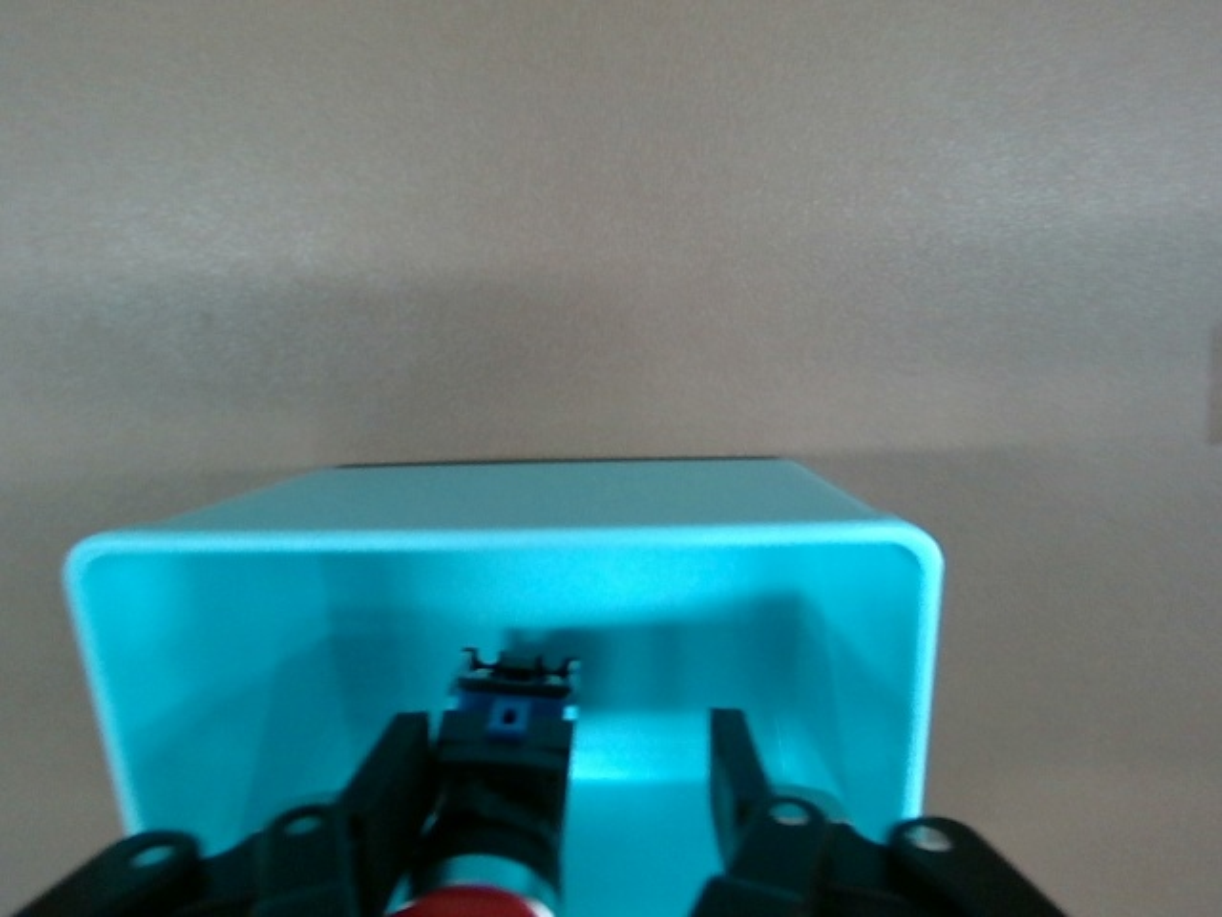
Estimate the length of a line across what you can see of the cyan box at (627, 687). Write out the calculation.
Real size ≈ 14.0 cm
Edge pixels: (94, 695), (930, 684)
Size in the image = √((930 - 94)² + (695 - 684)²) = 836 px
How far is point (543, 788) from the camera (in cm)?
13.7
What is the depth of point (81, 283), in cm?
17.8
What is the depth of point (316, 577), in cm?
19.1
